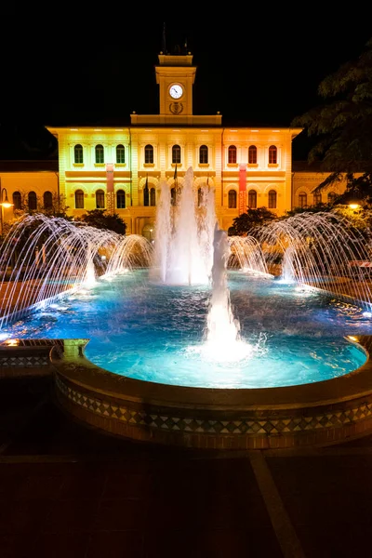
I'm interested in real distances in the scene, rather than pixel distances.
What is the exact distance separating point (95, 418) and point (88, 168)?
4041cm

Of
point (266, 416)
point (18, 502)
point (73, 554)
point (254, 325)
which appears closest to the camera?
point (73, 554)

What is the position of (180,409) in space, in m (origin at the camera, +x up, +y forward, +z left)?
(-1.13, 4.10, 0.04)

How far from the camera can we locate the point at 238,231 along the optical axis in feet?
115

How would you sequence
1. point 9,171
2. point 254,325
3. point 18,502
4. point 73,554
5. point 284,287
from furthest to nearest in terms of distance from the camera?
point 9,171
point 284,287
point 254,325
point 18,502
point 73,554

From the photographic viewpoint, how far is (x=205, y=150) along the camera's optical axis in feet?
140

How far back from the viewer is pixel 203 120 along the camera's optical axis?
1673 inches

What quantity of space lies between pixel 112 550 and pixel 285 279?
614 inches

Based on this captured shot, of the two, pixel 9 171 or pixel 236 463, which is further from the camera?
pixel 9 171

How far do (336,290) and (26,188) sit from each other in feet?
119

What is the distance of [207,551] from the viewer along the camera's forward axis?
2.77m

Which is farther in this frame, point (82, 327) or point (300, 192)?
point (300, 192)

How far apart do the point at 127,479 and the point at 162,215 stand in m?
22.2

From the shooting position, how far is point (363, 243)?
64.4 ft

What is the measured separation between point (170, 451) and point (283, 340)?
417cm

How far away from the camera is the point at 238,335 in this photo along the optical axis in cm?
801

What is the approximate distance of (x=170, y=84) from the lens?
4316 centimetres

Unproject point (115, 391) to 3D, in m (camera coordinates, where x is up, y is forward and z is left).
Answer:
(-1.04, 4.33, 0.64)

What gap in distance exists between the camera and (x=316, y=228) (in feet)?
71.0

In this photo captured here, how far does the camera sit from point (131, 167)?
42.1 metres

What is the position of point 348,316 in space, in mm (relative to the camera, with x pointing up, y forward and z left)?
(-790, 9898, -3404)

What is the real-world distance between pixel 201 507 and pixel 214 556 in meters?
0.48

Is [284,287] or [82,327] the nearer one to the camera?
[82,327]
